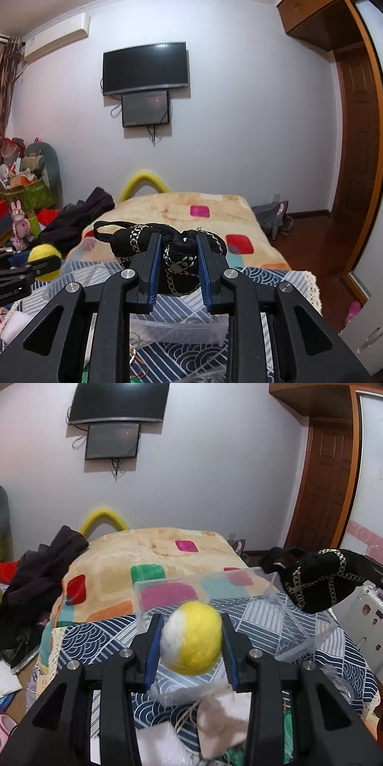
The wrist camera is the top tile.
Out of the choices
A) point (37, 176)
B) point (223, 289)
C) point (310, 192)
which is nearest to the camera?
point (223, 289)

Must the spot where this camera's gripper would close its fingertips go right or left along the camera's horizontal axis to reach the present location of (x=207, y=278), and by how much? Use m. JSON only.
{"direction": "right", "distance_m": 0.017}

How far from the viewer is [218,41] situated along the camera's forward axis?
1.21m

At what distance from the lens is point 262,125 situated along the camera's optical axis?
148.2 cm

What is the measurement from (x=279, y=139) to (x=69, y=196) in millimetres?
2156

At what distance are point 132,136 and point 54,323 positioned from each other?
1.57 m

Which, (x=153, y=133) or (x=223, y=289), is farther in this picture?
(x=153, y=133)

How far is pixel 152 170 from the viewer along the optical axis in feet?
5.12

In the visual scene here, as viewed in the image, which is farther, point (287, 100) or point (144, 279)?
point (287, 100)

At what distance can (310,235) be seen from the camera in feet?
4.94

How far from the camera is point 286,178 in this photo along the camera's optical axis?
5.453 feet

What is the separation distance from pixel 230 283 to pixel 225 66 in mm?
1686

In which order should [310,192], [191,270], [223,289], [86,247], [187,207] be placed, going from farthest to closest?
1. [310,192]
2. [187,207]
3. [86,247]
4. [191,270]
5. [223,289]

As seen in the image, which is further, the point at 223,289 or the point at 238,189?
the point at 238,189

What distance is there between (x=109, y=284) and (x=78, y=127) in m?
1.76

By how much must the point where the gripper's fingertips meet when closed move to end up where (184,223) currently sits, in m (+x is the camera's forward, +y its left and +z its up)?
(0.570, 0.018, -0.082)

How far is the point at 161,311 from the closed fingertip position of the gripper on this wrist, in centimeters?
17.5

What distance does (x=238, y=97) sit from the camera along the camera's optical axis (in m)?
1.39

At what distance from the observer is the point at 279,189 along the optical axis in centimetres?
169.9

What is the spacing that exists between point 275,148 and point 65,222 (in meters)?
1.73

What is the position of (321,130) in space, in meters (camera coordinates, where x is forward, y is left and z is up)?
(1.507, -1.396, 0.650)

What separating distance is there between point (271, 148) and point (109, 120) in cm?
149.0

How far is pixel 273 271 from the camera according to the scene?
0.926ft

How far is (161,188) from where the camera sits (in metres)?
1.59

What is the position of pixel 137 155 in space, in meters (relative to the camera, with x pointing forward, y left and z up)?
(1.508, 0.463, 0.314)

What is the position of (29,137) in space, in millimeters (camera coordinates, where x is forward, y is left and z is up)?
(1321, 1744, 620)

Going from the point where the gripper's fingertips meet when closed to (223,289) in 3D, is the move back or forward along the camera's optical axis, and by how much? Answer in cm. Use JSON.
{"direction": "back", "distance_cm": 5.4}
